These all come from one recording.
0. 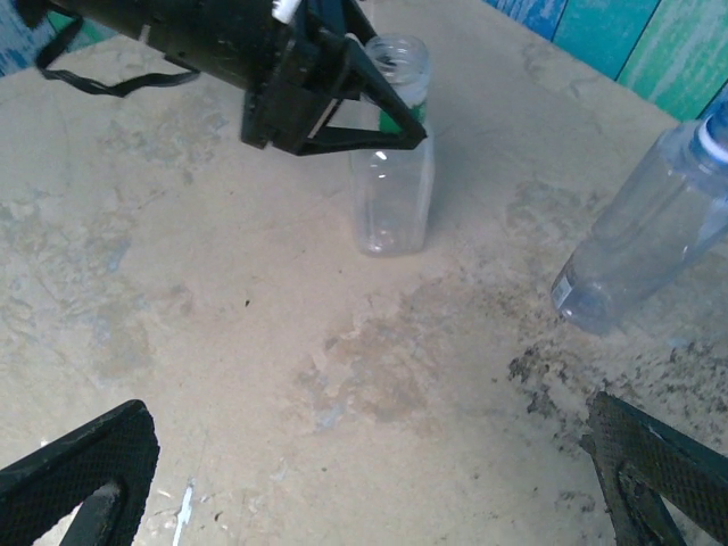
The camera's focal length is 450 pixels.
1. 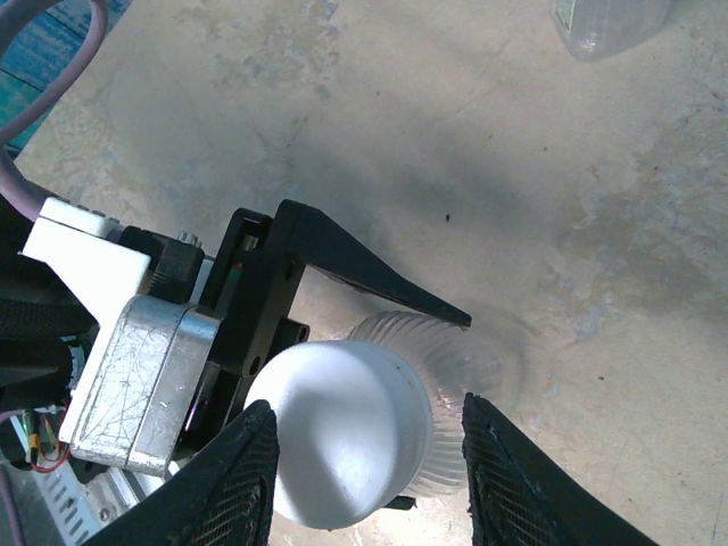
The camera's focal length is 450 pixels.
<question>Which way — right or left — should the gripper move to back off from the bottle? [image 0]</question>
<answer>left</answer>
